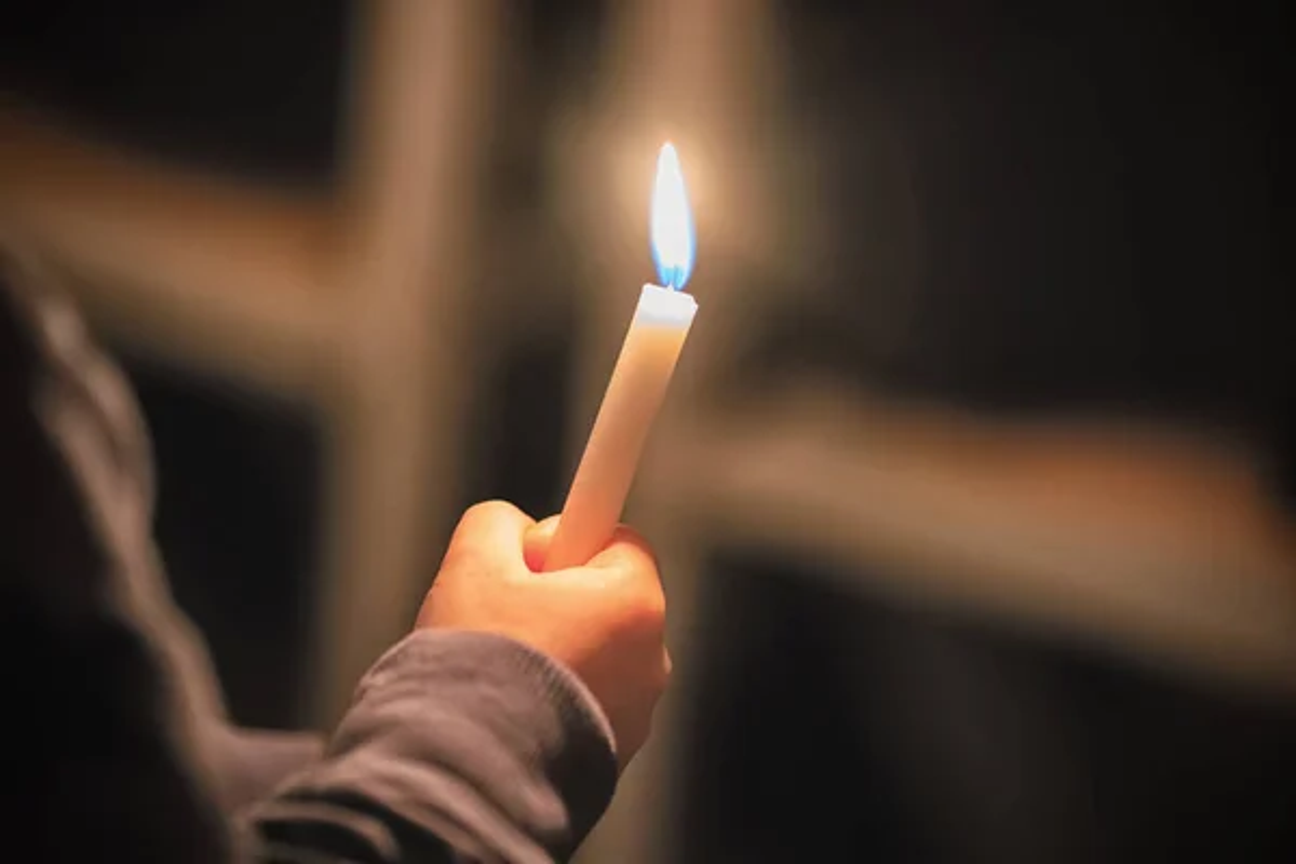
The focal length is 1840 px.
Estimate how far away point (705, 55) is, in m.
0.757
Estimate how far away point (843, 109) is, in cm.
74.8
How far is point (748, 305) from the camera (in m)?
0.755
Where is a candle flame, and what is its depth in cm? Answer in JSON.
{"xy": [672, 221], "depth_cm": 61.8}
